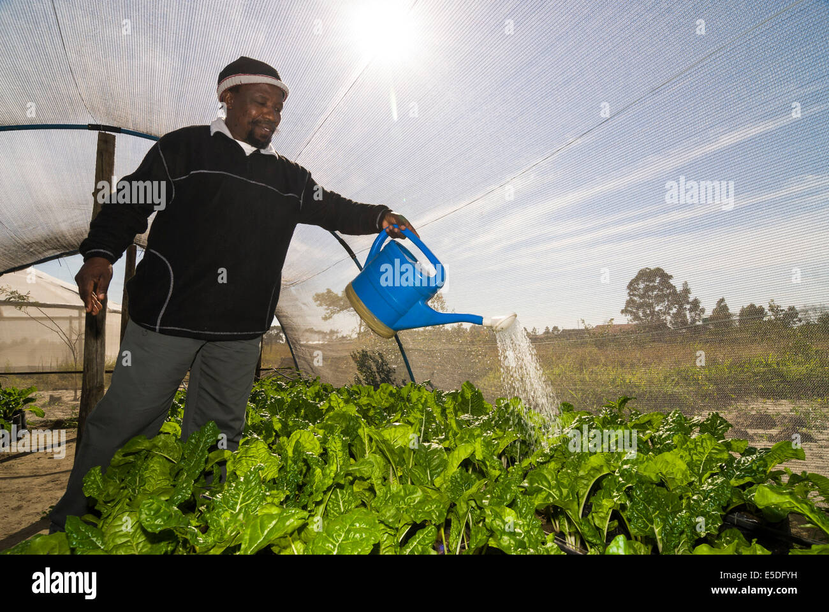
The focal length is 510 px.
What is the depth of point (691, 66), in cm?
153.7
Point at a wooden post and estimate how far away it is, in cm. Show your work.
Pixel: (99, 319)
Opposite edges: (77, 452), (104, 132)
Span in the image = √((104 − 77)² + (452 − 132)²) = 321 px
Real span ≈ 212.4 cm
Distance from the camera = focal length × real span ÷ span in the image = 510 × 212.4 ÷ 321 = 337.5 cm
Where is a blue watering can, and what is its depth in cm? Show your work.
Pixel: (403, 290)
Opposite edges: (359, 273), (505, 328)
Span in the image = √((505 − 359)² + (328 − 273)²) = 156 px
Real span ≈ 57.6 cm
Distance from the camera = focal length × real span ÷ span in the image = 510 × 57.6 ÷ 156 = 188.3 cm
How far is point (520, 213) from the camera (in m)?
2.16
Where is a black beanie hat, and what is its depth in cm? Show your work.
Pixel: (249, 74)
Opposite edges: (219, 74), (278, 76)
Span in the image = √((278 − 219)² + (76 − 74)²) = 59 px
Real span ≈ 22.7 cm
Distance from the camera = focal length × real span ÷ span in the image = 510 × 22.7 ÷ 59 = 196.2 cm
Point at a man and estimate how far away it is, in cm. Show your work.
Pixel: (202, 269)
Opposite edges: (63, 527), (282, 83)
Span in the image = √((282 − 63)² + (527 − 83)²) = 495 px
Real span ≈ 176.5 cm
Distance from the camera = focal length × real span ÷ span in the image = 510 × 176.5 ÷ 495 = 181.8 cm
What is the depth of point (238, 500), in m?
1.11
